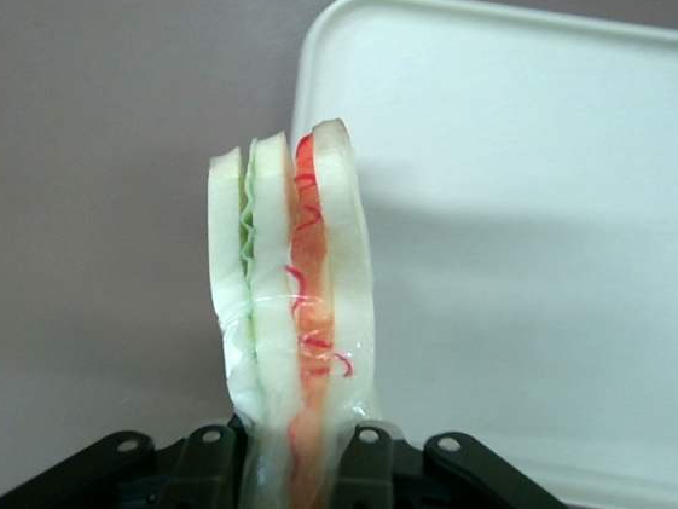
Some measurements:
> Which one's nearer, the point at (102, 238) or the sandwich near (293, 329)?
the sandwich near (293, 329)
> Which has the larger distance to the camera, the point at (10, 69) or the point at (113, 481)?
the point at (10, 69)
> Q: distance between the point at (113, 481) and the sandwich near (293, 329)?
2.0 inches
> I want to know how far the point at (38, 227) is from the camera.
10.8 inches
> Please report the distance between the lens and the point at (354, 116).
9.6 inches
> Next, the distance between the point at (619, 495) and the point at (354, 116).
11.2 inches
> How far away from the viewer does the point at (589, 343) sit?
10.6 inches
